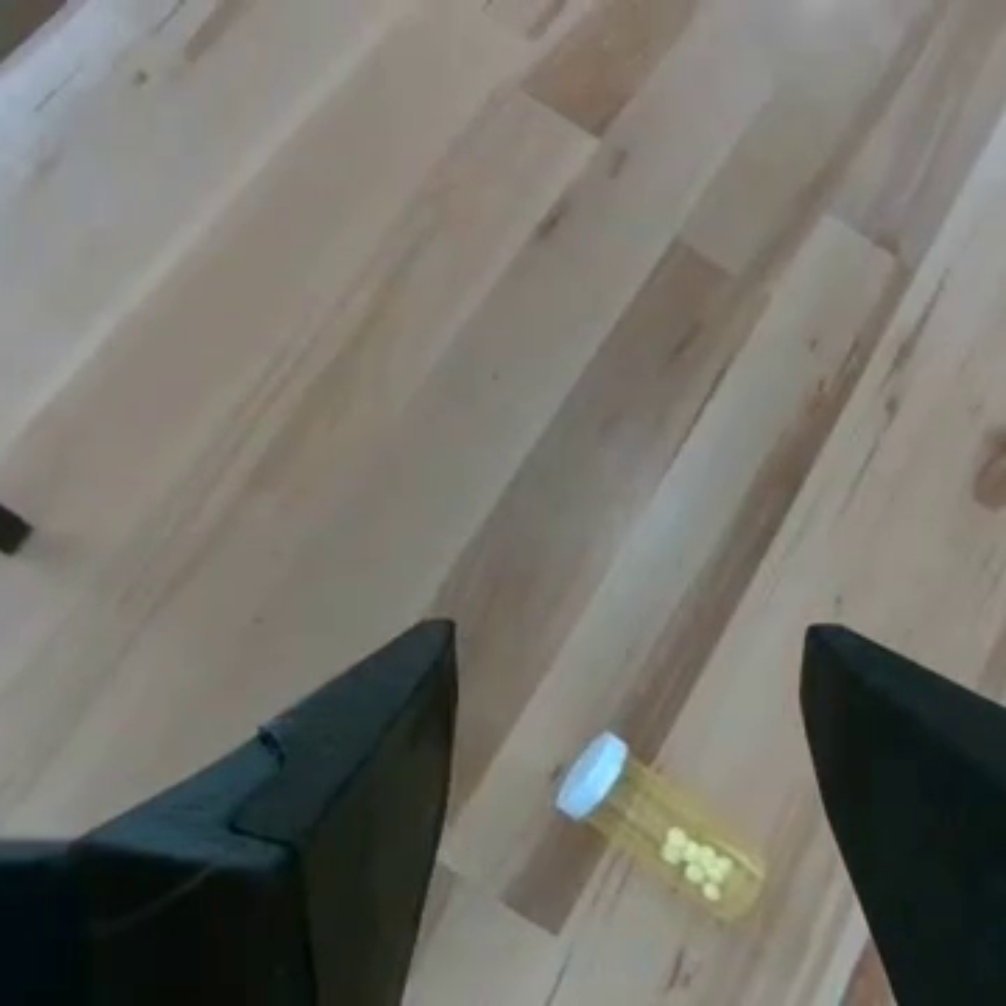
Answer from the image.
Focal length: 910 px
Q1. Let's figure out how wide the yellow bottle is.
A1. It's about 2.3 centimetres across.

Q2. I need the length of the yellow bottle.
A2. Roughly 7.2 centimetres.

